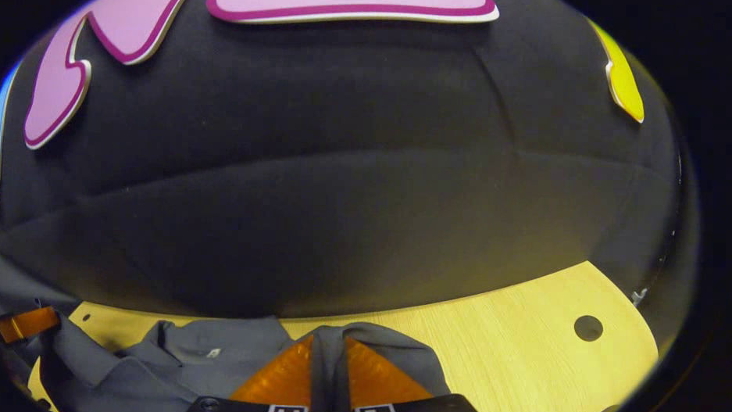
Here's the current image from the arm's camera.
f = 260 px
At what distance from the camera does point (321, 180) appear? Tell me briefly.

Maybe 6.1 inches.

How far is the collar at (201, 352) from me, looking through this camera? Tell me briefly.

The collar at (201, 352) sits about 8.3 inches away.

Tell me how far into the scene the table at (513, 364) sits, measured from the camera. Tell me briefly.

That's 7.6 inches.

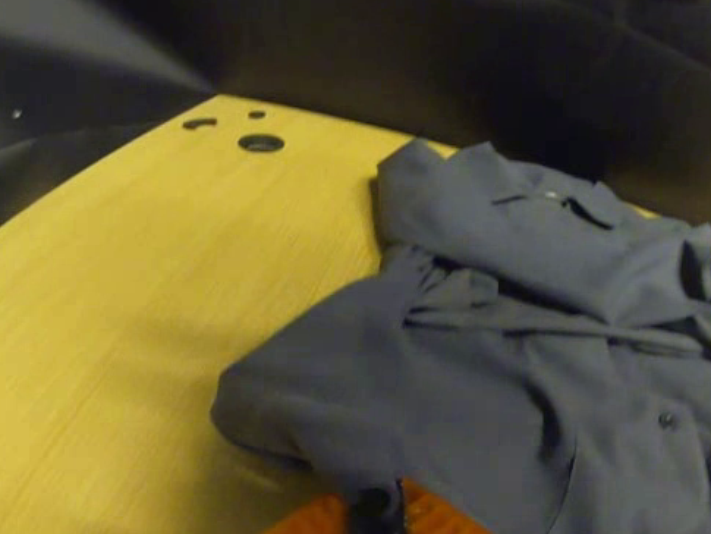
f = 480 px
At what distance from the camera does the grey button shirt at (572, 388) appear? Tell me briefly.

Maybe 10.0 inches.

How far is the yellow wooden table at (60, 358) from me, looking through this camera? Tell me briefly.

The yellow wooden table at (60, 358) sits about 9.6 inches away.

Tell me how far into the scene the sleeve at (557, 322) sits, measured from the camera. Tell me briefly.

That's 11.7 inches.

